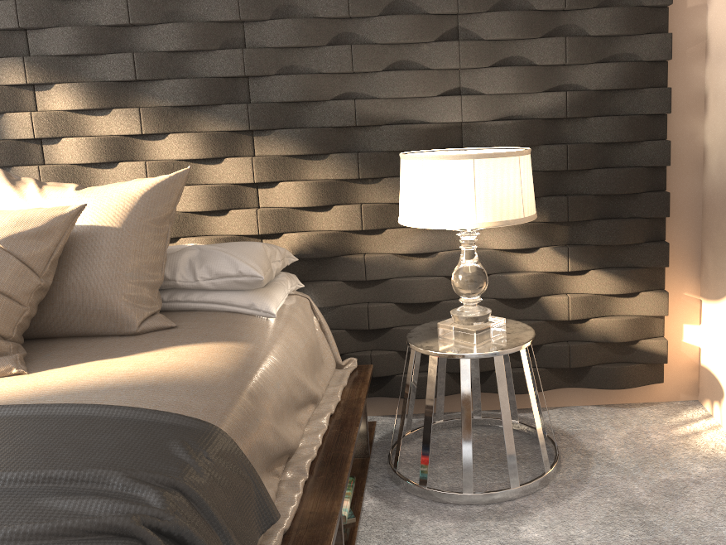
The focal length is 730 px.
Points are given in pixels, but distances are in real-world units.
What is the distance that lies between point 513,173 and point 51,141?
179cm

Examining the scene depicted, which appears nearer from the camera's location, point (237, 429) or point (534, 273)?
point (237, 429)

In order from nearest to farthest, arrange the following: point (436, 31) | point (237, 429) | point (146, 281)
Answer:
1. point (237, 429)
2. point (146, 281)
3. point (436, 31)

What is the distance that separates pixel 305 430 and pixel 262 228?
89 centimetres

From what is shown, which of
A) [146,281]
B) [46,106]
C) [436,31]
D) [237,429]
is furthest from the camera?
[46,106]

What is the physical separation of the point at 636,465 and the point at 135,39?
2.38 meters

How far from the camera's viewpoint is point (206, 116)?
283cm

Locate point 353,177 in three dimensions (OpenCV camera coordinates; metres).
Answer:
(-0.04, -0.36, 2.80)

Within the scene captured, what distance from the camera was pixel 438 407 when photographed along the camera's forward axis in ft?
9.36

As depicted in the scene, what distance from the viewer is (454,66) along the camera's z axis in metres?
2.68

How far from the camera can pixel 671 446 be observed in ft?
8.44

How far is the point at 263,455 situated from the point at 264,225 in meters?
1.22

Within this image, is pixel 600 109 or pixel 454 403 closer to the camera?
pixel 600 109

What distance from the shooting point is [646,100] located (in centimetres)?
265

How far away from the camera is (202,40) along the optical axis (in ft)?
9.01

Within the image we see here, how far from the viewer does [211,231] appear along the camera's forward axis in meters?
2.93

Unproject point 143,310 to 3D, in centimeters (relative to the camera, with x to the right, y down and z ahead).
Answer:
(-64, 11, 225)

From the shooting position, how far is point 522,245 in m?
2.79

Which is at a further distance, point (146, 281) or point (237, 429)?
point (146, 281)

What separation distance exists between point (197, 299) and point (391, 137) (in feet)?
3.05

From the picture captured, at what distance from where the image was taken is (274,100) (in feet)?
9.13

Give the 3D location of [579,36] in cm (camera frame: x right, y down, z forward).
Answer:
(80, -88, 262)

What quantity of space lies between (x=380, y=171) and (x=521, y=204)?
72 cm
